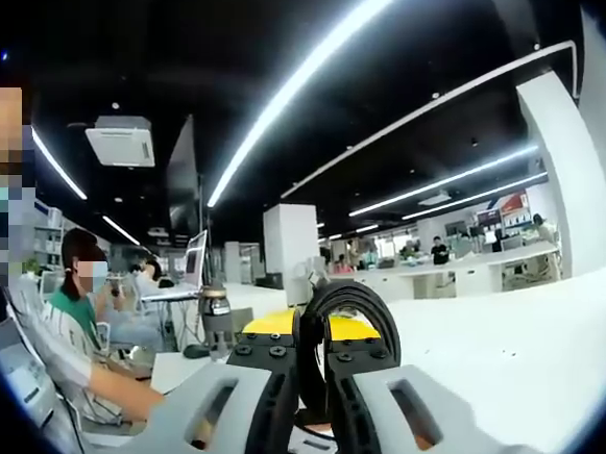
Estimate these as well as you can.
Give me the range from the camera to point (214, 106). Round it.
87 in
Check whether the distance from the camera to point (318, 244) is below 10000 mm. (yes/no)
Yes
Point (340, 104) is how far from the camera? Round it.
94 in
